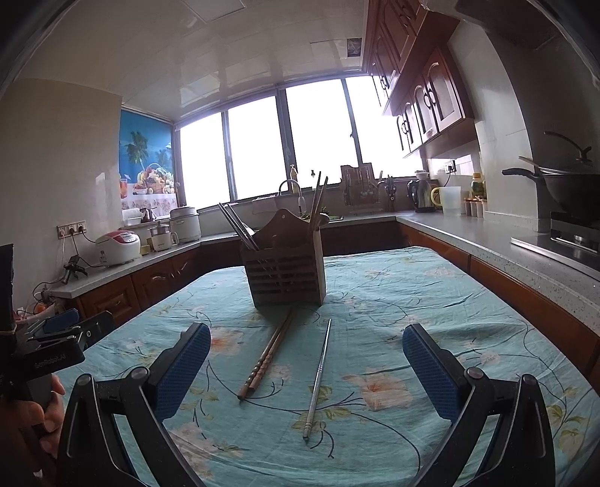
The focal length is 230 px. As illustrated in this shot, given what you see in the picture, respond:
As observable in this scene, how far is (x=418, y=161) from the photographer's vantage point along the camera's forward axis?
1.90m

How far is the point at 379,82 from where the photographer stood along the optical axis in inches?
58.11

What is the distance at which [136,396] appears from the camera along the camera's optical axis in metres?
0.05

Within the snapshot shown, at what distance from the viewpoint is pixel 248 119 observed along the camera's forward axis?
2.09m

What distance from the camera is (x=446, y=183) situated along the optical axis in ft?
4.69

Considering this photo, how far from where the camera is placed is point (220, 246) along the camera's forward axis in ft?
5.32

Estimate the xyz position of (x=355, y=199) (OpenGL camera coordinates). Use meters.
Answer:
(0.398, 0.447, -1.742)

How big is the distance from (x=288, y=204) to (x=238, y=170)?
743 mm

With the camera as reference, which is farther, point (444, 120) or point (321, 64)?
point (321, 64)

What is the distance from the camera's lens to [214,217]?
220.2 cm

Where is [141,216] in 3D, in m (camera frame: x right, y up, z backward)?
(-1.438, 0.356, -1.650)

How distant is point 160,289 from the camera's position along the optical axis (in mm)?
1200

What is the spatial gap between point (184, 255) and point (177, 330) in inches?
49.07

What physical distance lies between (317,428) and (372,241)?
1.37 meters

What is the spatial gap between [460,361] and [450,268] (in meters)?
0.34

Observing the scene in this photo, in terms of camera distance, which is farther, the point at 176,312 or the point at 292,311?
the point at 176,312

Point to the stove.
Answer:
(572, 246)

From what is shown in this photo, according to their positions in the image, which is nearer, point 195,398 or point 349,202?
point 195,398
